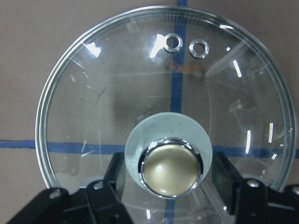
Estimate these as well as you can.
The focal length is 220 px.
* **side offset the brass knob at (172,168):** Right: 1 mm.
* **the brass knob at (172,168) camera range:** 142 mm.
